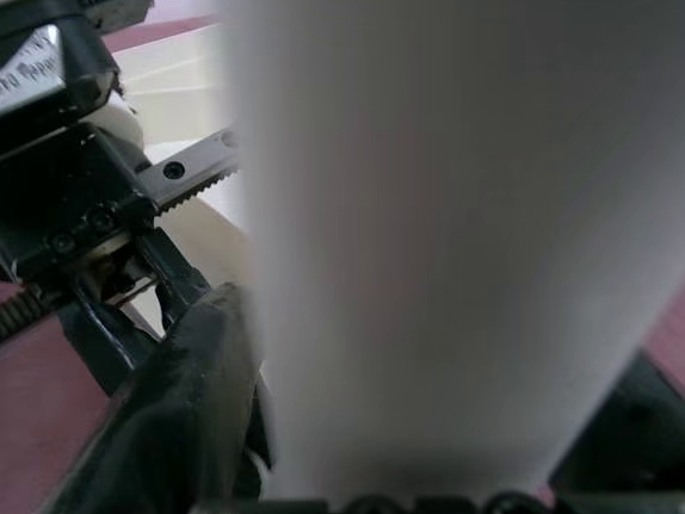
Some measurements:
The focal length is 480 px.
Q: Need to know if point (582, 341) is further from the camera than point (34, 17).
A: Nope
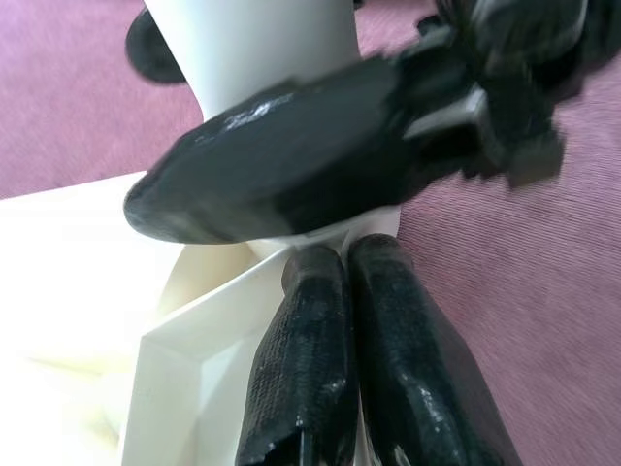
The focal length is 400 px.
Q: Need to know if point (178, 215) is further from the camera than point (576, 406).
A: Nope
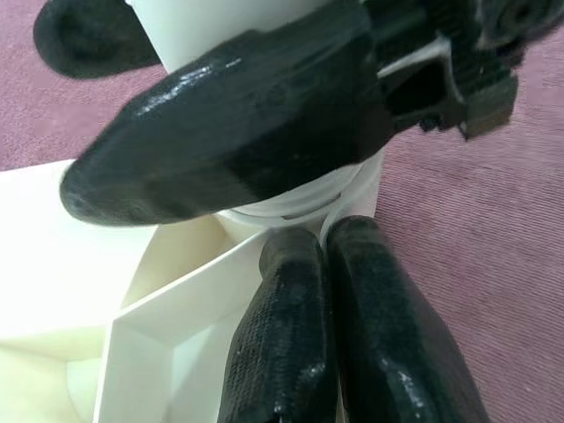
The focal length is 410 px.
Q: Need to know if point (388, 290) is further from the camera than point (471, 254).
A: Nope
